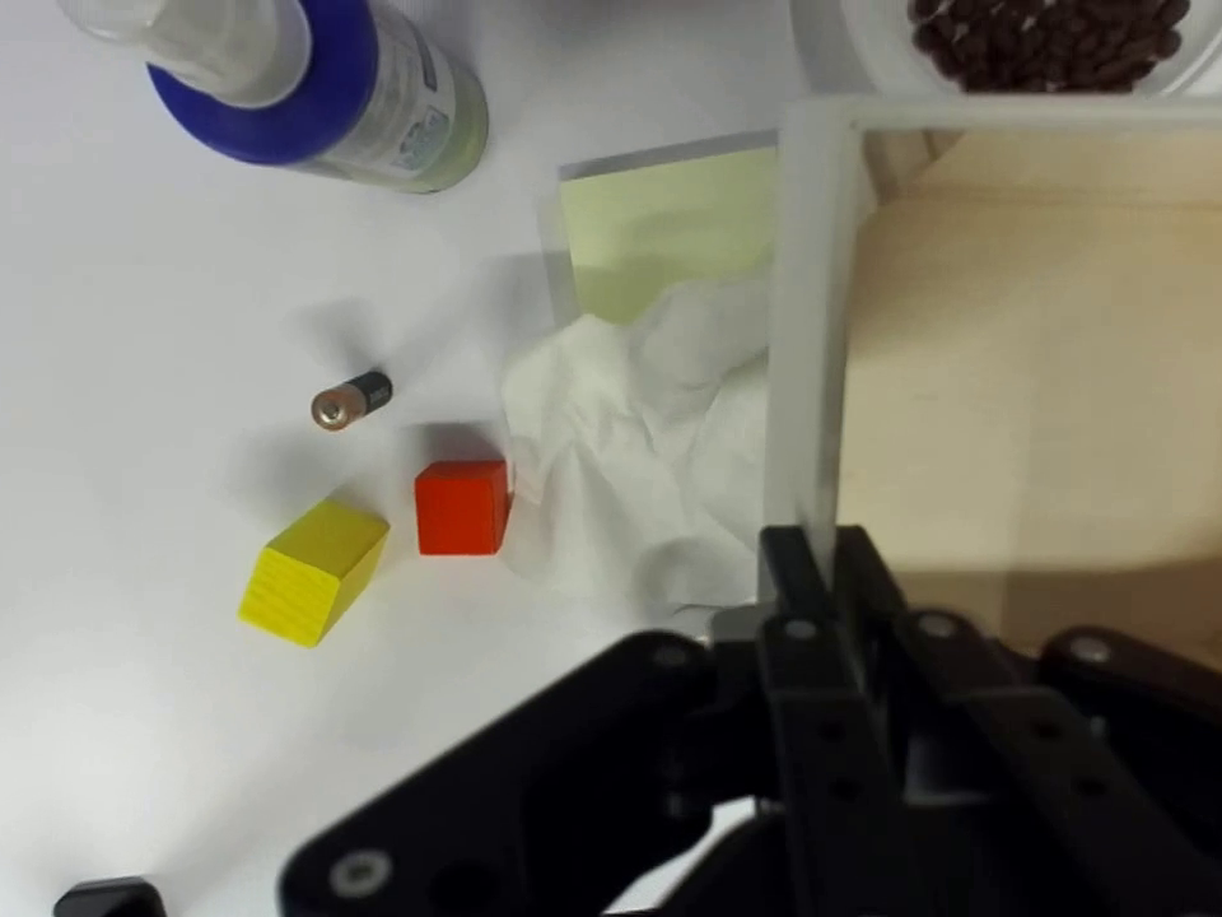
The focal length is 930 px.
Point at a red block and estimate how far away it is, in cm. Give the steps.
Position in the image: (458, 485)
Edges: (462, 461), (462, 554)
Size in pixels = 554 − 461 = 93 px
True size ≈ 3.4 cm
Distance = focal length × true size / size in pixels = 930 × 3.4 / 93 = 34.0 cm
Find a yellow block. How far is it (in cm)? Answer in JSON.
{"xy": [317, 562], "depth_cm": 30.9}
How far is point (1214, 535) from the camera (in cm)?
22.8
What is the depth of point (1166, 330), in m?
0.21
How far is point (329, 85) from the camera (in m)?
0.20
